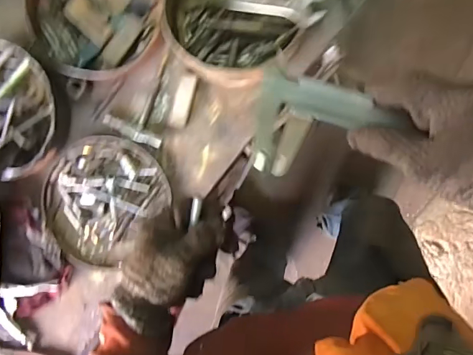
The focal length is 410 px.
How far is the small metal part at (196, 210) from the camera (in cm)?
41.7
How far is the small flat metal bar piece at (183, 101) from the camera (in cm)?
62.6
